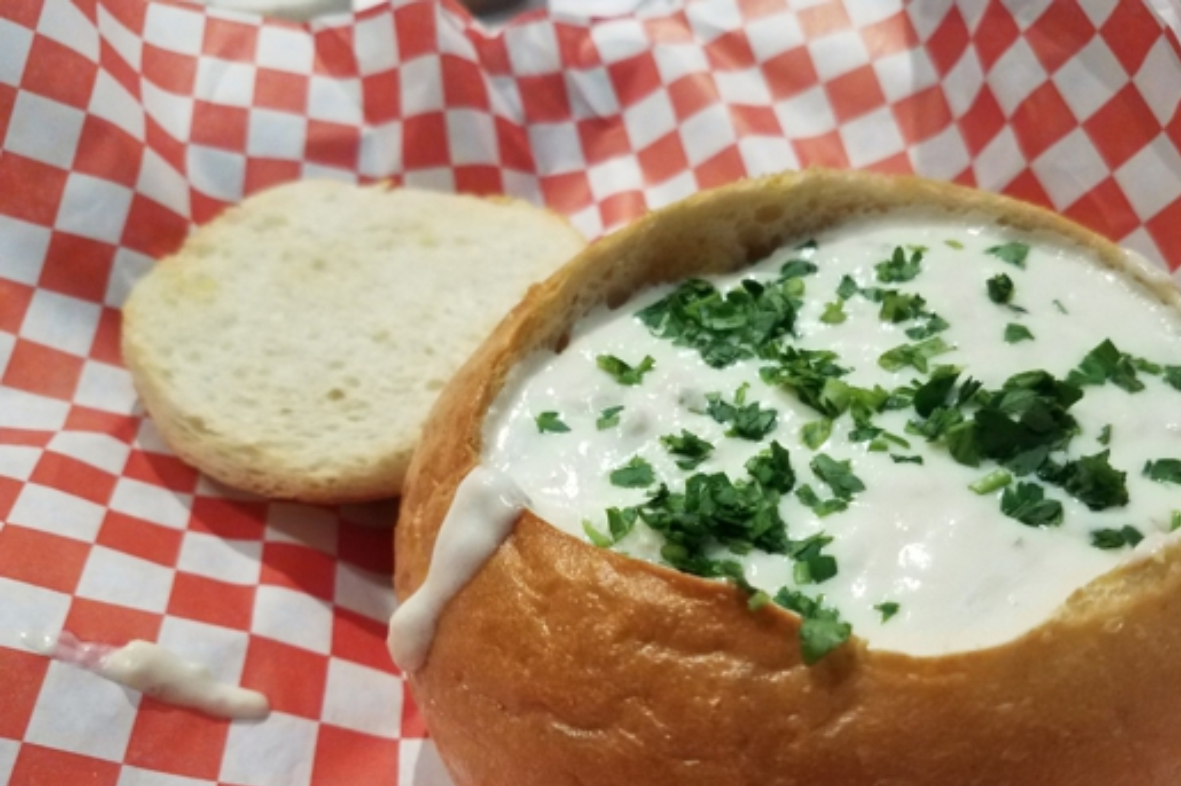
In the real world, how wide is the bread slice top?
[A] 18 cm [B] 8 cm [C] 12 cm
[B]
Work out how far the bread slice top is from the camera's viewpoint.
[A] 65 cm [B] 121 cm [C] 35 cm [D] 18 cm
[C]
